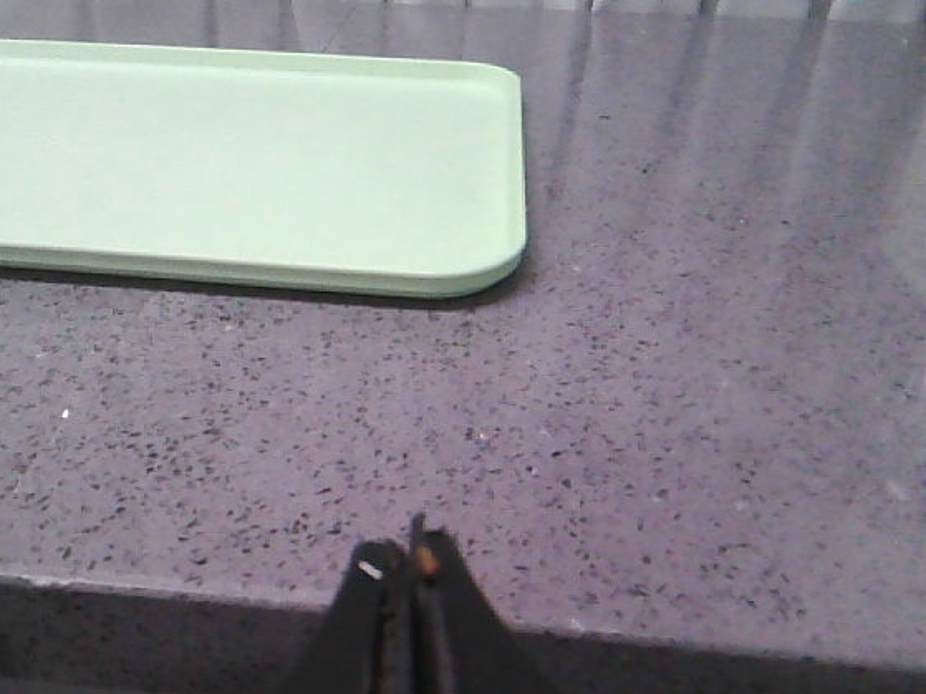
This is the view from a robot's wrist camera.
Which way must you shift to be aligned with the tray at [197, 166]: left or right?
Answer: Pretty sure it's left.
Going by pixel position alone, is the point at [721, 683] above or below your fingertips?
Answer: In the picture, the point at [721, 683] is below the fingertips.
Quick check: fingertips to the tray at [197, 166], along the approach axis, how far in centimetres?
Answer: 27.9 centimeters in the pointing direction.
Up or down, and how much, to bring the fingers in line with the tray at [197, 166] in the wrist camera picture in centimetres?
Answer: 3.1 centimeters up in the wrist view.
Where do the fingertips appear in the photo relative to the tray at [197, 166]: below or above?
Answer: In the photo, the fingertips are below the tray at [197, 166].
